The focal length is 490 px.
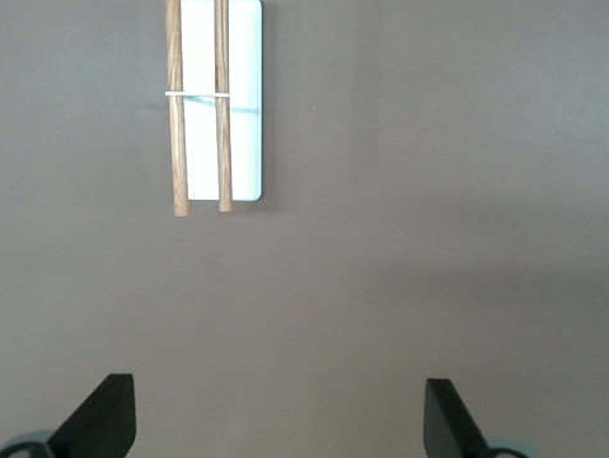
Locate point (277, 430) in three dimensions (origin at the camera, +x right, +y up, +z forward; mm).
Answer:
(-36, -274, 674)

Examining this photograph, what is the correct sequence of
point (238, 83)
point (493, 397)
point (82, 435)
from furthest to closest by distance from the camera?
point (493, 397) > point (238, 83) > point (82, 435)

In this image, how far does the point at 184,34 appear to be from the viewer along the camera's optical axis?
58.5 centimetres

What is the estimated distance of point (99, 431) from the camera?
0.129 metres

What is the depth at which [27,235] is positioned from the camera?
64.5 cm

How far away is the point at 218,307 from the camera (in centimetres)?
64.8

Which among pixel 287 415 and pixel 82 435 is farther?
pixel 287 415

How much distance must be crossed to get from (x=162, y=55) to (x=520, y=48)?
42.8 cm

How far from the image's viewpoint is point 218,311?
64.9 cm

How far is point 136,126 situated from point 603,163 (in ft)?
1.885

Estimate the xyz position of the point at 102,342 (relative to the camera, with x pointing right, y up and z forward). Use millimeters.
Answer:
(-272, -153, 666)

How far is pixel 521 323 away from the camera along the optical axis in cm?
63.0

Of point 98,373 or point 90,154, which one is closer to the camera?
point 90,154

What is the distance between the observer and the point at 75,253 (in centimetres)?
64.6

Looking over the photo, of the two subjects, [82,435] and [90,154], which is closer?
[82,435]

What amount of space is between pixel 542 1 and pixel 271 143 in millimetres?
357

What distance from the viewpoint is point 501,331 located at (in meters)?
0.633

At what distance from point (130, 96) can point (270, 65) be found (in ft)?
0.582

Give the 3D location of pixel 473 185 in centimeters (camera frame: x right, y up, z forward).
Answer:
(20.8, 5.4, 60.2)

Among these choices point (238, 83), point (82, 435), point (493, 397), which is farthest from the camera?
point (493, 397)

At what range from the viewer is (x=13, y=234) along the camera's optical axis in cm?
64.6

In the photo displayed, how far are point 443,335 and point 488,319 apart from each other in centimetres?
6.2

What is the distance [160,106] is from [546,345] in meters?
0.576
